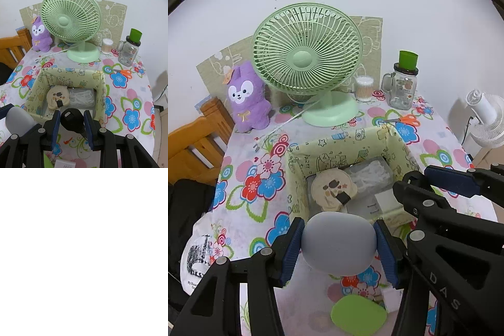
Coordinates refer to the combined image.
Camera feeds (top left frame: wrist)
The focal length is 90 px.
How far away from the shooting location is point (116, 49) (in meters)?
0.51

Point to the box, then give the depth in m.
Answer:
(34, 91), 0.225 m

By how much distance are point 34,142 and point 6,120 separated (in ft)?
0.30

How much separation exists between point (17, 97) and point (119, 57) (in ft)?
1.68

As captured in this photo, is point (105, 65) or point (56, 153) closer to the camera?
point (56, 153)

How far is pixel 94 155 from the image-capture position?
8.28 inches

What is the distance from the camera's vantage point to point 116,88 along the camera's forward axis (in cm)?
34.9

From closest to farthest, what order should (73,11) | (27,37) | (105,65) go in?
1. (73,11)
2. (105,65)
3. (27,37)

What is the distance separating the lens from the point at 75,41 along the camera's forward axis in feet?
1.11

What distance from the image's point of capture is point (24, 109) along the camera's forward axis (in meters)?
0.19

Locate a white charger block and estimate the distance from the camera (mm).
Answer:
[64, 167], 165 mm

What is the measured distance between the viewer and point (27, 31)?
1.418 ft

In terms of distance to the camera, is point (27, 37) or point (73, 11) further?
point (27, 37)

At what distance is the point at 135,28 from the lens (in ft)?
1.23

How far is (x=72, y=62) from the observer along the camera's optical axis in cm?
42.3

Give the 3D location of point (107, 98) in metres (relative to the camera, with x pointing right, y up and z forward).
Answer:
(0.086, -0.052, 0.322)

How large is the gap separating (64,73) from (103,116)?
0.16 meters

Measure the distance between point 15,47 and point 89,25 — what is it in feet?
2.04

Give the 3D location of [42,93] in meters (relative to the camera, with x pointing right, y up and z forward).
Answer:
(-0.131, -0.029, 0.268)

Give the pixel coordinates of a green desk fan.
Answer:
(71,21)
